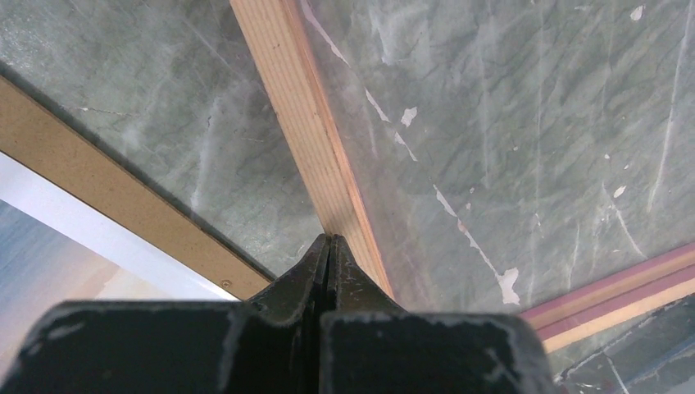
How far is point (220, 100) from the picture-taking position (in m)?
0.135

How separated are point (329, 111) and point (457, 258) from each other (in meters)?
0.111

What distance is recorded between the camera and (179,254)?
156mm

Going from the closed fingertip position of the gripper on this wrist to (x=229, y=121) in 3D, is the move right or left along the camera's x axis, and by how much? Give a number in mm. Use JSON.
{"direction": "left", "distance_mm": 40}

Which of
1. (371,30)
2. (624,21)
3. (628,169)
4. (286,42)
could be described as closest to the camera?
(286,42)

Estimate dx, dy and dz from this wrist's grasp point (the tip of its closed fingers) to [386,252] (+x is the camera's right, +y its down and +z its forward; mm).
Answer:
(27, 10, 36)

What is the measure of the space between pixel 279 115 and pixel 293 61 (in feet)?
0.062

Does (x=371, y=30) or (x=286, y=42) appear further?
(x=371, y=30)

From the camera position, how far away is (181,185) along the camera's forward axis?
5.79 inches

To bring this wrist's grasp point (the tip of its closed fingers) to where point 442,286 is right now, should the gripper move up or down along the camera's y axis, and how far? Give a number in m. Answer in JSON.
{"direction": "down", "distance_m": 0.033}

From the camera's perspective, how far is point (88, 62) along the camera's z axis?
0.397ft

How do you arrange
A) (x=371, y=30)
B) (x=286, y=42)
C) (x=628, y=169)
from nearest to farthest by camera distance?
(x=286, y=42) < (x=371, y=30) < (x=628, y=169)

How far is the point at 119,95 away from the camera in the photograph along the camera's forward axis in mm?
127

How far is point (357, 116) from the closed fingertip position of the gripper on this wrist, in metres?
0.053

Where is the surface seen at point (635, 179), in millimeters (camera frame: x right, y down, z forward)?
(166, -11, 201)

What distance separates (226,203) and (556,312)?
21.6cm

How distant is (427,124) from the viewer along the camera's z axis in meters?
0.158

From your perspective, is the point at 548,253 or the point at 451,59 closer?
the point at 451,59

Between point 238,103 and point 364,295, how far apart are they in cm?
9.3

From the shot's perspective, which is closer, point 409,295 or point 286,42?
point 286,42

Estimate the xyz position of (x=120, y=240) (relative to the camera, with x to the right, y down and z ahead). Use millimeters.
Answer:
(-95, 17, 147)

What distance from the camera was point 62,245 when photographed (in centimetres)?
14.3

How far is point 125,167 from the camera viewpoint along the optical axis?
13.9cm

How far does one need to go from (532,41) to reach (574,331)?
180mm

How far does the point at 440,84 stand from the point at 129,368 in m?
0.149

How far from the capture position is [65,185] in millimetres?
133

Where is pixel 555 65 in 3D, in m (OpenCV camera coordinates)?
(0.095, -0.061, 0.159)
